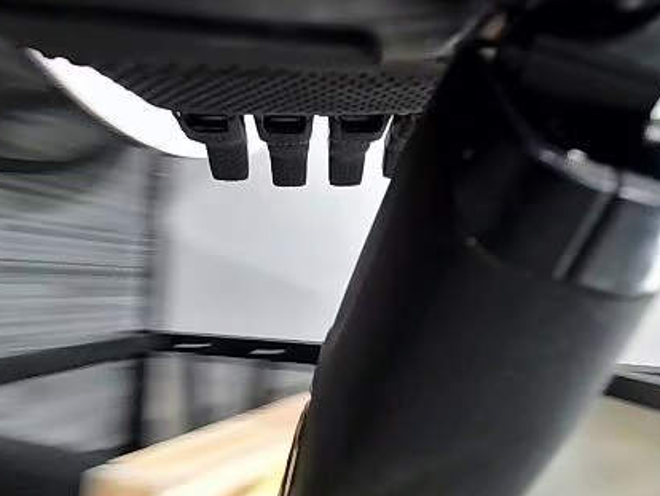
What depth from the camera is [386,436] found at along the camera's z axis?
2.35 inches

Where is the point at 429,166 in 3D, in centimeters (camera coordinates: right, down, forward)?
(1.1, -0.9, 5.1)

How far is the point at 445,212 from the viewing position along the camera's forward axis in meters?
0.049

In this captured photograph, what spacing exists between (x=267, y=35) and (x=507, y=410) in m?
0.049

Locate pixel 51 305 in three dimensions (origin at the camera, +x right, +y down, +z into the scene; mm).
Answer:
(-539, 112, 940)

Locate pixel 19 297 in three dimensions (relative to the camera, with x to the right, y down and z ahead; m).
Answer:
(-0.561, 0.090, 0.876)

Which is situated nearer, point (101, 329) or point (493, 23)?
point (493, 23)

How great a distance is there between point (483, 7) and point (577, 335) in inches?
1.35

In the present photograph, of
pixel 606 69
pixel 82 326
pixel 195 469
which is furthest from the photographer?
pixel 82 326

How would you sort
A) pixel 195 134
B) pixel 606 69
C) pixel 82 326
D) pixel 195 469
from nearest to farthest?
pixel 606 69
pixel 195 134
pixel 195 469
pixel 82 326

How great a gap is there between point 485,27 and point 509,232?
0.023 meters

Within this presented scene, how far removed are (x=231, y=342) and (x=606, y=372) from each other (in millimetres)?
1032

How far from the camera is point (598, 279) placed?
0.048 m

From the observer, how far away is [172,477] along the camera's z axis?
11.20 inches

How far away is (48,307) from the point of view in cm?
93.1

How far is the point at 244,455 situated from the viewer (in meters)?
0.325

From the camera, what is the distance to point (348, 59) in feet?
0.191

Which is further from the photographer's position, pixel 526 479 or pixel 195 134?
pixel 195 134

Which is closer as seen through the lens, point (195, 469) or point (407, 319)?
point (407, 319)

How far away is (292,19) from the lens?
2.01 inches

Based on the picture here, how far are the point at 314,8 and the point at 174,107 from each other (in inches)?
1.97

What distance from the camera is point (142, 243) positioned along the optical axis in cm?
114.9

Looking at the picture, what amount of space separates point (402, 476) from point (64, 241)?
1053mm
